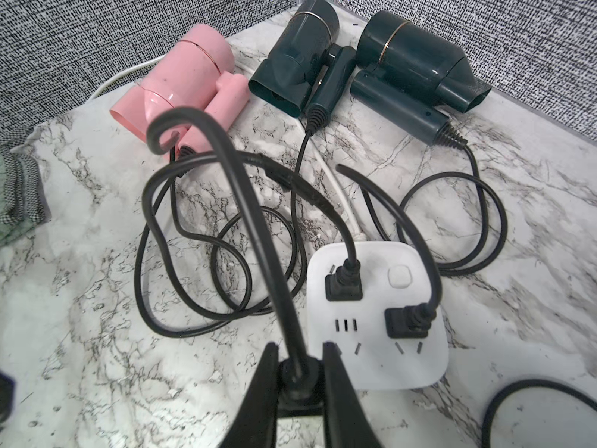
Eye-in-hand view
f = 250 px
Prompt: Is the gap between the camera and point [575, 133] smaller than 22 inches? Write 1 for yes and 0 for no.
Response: 1

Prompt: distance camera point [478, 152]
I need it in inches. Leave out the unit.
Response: 11.1

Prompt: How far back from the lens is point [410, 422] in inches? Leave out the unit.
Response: 7.1

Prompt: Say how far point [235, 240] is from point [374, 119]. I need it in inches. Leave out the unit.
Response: 8.7

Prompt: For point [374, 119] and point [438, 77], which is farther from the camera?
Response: point [374, 119]

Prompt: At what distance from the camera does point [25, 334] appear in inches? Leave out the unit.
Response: 8.8

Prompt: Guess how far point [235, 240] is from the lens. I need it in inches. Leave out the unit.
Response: 9.9

